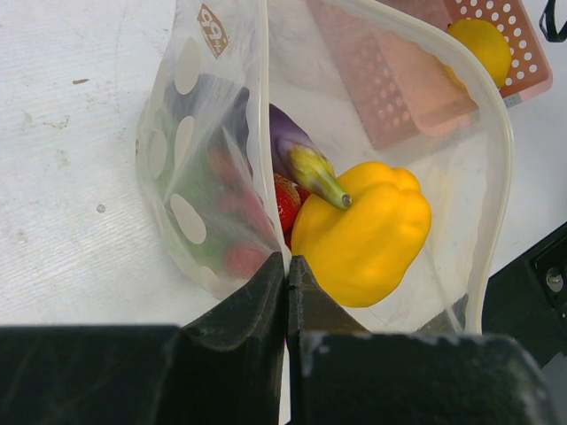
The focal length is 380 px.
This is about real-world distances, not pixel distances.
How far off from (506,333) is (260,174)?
1.415 feet

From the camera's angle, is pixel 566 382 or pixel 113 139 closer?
pixel 113 139

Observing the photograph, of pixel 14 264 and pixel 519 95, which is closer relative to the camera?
pixel 14 264

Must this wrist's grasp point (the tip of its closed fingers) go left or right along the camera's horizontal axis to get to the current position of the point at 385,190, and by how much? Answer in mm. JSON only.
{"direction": "right", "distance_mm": 53}

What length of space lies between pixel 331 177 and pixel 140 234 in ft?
0.62

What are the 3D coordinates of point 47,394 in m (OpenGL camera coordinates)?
(-0.018, -0.014, -0.030)

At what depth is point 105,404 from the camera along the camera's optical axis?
0.03 meters

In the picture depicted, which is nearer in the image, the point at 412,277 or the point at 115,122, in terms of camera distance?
the point at 115,122

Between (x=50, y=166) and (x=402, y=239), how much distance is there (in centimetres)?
27.6

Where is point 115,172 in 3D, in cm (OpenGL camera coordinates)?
(-14.0, 3.4, -32.7)

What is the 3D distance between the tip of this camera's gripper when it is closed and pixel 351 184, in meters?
0.08

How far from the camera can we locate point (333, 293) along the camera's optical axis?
21.8 centimetres

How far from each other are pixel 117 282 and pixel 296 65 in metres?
0.27

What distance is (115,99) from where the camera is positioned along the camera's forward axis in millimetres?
336

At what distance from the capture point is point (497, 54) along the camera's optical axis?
40.7 cm

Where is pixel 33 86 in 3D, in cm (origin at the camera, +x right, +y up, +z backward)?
(-20.1, 10.2, -31.7)

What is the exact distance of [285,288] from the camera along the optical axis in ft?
0.39

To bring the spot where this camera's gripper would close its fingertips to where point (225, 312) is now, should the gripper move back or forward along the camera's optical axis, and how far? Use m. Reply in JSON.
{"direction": "back", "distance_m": 0.062}

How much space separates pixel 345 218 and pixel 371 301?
5.4 cm

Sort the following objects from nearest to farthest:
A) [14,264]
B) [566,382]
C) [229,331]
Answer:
[229,331] < [14,264] < [566,382]

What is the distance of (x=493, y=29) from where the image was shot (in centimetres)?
40.6

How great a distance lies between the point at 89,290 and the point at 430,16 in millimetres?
483

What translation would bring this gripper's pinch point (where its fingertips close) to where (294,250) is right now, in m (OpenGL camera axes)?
(0.004, -0.004, -0.080)

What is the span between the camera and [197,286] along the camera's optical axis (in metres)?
0.33

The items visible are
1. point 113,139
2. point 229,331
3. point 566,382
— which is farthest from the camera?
point 566,382

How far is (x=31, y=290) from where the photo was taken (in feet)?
0.97

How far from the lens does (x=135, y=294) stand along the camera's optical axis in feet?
1.04
